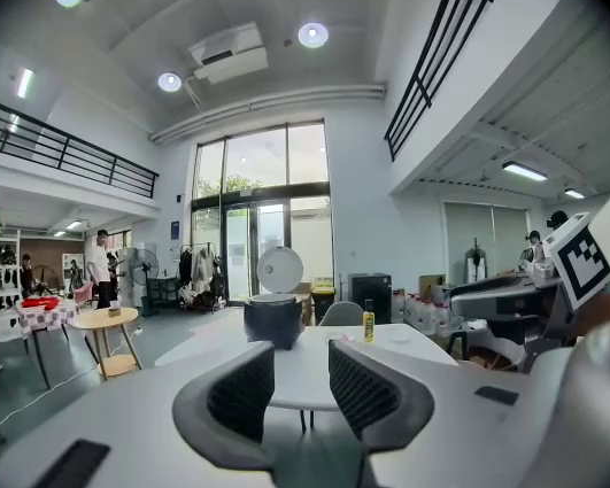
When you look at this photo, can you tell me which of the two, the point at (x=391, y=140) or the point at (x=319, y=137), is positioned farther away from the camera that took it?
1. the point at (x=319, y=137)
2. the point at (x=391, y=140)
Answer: 1. the point at (x=319, y=137)
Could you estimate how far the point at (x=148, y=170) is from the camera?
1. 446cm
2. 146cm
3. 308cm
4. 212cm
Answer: 1. 446cm
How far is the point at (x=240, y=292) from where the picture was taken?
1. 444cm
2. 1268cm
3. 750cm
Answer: 1. 444cm
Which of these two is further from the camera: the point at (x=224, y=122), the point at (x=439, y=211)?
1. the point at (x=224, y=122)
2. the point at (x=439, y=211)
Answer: 1. the point at (x=224, y=122)
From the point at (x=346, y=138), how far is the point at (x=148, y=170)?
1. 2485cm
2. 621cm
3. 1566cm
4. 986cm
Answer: 2. 621cm
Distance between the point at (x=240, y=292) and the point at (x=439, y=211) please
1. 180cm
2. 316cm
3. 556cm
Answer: 3. 556cm
